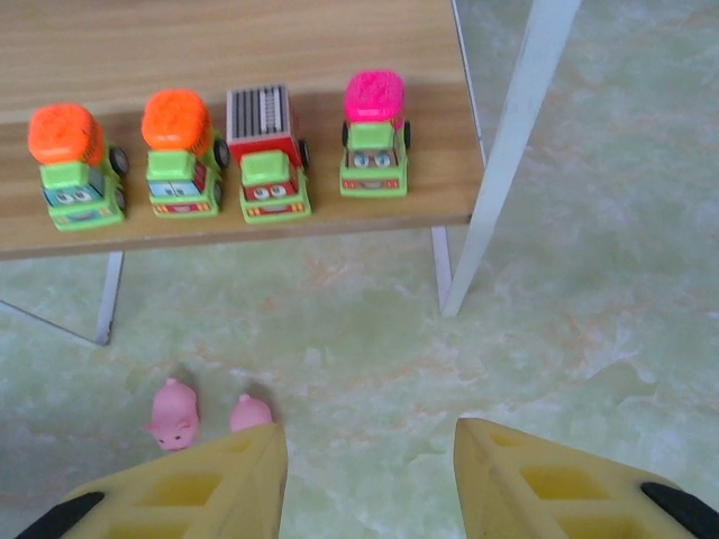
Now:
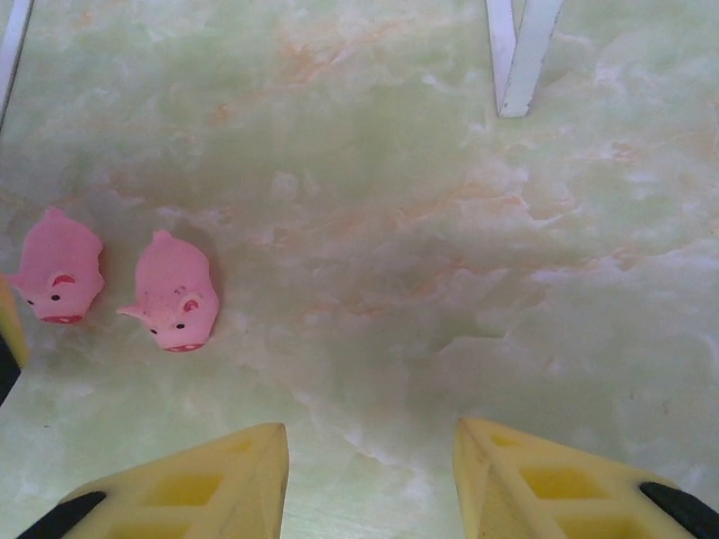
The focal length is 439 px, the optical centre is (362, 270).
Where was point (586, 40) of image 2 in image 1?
[490, 266]
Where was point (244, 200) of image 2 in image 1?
[287, 366]
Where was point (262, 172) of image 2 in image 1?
[298, 347]
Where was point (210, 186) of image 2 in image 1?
[265, 356]
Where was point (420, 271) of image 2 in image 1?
[397, 413]
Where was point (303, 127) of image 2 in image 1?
[323, 317]
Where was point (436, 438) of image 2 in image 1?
[410, 516]
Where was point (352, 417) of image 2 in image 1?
[361, 505]
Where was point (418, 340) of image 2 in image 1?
[397, 457]
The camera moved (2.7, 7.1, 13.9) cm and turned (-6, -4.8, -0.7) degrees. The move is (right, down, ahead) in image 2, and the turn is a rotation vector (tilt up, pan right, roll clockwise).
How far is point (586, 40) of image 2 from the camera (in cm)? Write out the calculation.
Match in image 1: (490, 266)
Lens distortion: small
With the camera's turn undone = (490, 266) rotated by (6, 4.8, 0.7) degrees = (532, 221)
Parallax in y = 221 - 40 = 181 px
Pixels from centre = 221 - 270 = -49 px
Depth = (focal length × move down - pixels from centre × move ahead) / parallax = (439 × 7.1 - (-49) × 13.9) / 181 = (3116.9 - (-681.1)) / 181 = 3798 / 181 = 21.0 cm
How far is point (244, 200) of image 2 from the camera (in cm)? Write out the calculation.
Match in image 1: (287, 366)
Lens distortion: small
With the camera's turn undone = (287, 366) rotated by (6, 4.8, 0.7) degrees = (325, 317)
Parallax in y = 317 - 200 = 117 px
Pixels from centre = 317 - 270 = 47 px
Depth = (focal length × move down - pixels from centre × move ahead) / parallax = (439 × 7.1 - 47 × 13.9) / 117 = (3116.9 - 653.3) / 117 = 2463.6 / 117 = 21.1 cm
